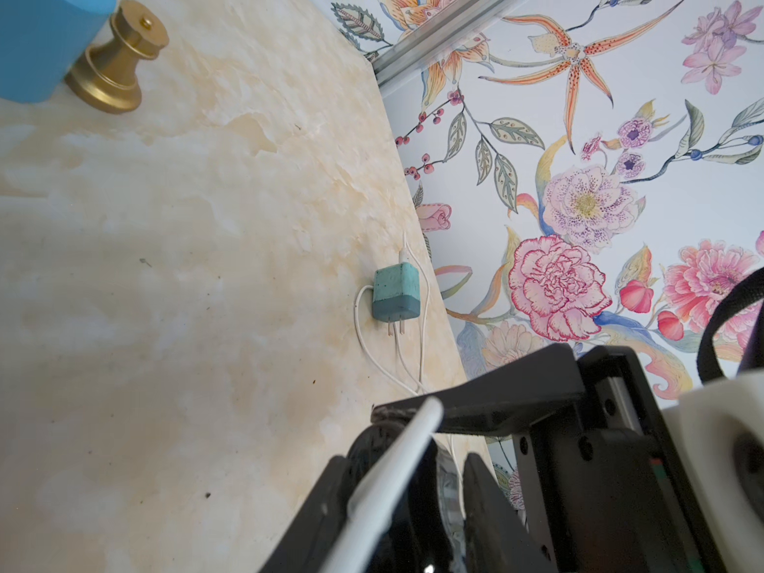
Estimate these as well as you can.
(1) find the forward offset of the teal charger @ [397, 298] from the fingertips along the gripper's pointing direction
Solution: Approx. 20.2 centimetres.
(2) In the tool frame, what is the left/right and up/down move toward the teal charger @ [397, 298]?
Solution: 0.9 centimetres to the left / 5.7 centimetres down.
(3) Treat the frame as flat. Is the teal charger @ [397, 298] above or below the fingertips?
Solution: Above.
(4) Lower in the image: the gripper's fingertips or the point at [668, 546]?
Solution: The point at [668, 546].
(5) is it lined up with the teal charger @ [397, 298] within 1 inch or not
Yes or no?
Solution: No
